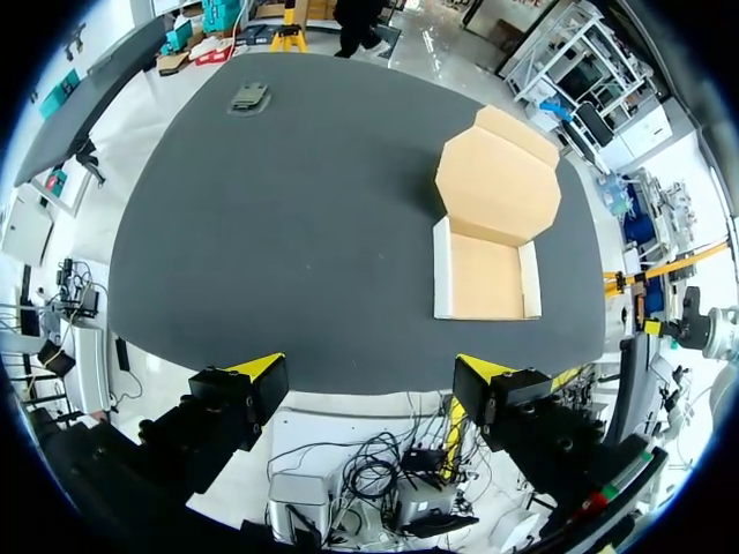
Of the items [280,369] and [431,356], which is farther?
[431,356]

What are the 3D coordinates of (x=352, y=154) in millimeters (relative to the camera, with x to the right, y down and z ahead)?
(-30, -190, 364)

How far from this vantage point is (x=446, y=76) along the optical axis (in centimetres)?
178.2

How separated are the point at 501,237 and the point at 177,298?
511 mm

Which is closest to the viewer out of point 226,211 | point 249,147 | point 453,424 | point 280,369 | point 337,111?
point 280,369

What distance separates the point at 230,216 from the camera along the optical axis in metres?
0.294

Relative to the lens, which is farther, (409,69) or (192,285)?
(409,69)

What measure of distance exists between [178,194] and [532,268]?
0.603m

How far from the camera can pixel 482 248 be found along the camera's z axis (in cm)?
38.1

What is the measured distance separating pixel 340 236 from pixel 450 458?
1.299 meters

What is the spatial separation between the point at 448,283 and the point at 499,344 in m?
0.160

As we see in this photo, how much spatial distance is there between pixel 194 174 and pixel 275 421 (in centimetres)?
92.0

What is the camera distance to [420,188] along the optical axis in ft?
1.244

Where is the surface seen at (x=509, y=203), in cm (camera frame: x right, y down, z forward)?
(21.8, -10.6, 33.1)

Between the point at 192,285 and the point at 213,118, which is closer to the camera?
the point at 192,285

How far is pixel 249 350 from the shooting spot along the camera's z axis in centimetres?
26.5

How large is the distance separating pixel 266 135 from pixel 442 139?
33.4cm

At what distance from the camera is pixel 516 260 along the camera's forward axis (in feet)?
1.306

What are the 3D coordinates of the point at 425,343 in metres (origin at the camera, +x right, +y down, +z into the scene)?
(0.075, 0.100, 0.322)

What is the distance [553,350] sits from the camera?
1.264 feet

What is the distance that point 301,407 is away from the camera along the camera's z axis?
0.880 m

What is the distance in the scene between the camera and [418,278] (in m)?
0.341

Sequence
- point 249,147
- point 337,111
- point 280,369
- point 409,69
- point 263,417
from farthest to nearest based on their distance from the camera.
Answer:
point 409,69
point 337,111
point 249,147
point 280,369
point 263,417
